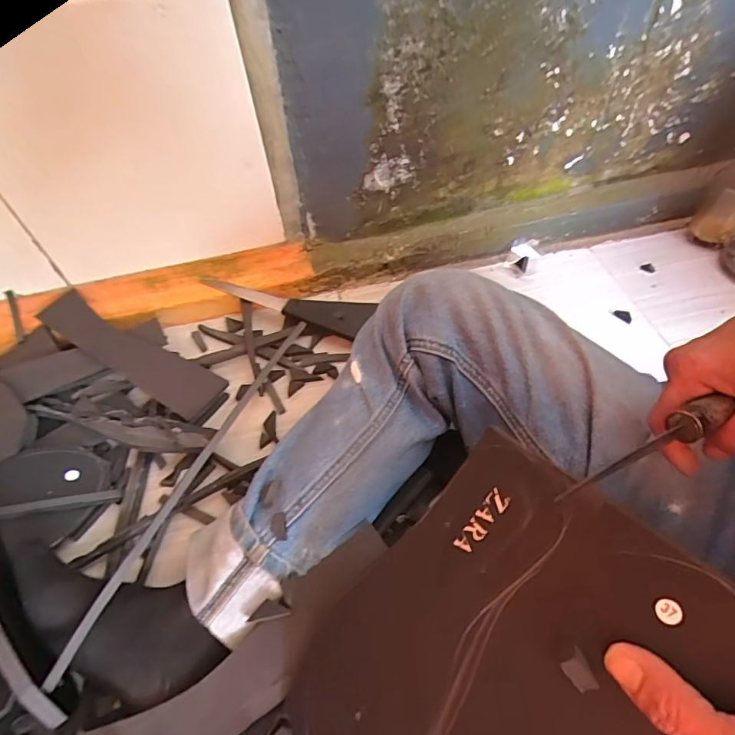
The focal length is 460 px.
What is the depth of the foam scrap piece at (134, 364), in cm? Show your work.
Edges: (53, 302), (216, 409)
Actual span ≈ 24.5 cm
Span in the image = √((216 - 53)² + (409 - 302)²) = 195 px
Distance from the camera = focal length × actual span / span in the image = 460 × 24.5 / 195 = 57.8 cm
